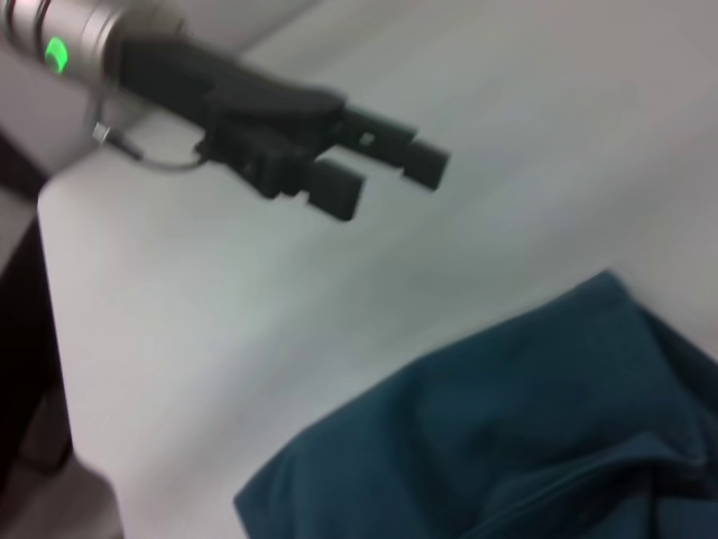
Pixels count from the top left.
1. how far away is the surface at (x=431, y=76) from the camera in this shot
It's roughly 59.3 cm from the lens.
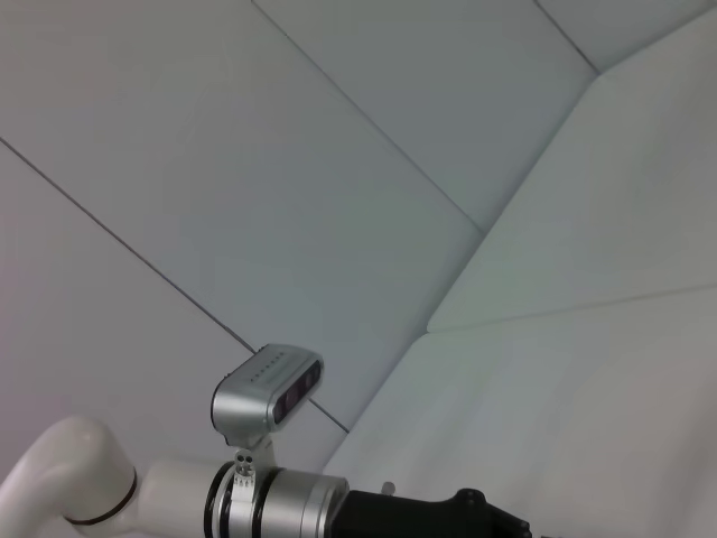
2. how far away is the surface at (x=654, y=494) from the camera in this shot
It's roughly 44.8 cm from the lens.
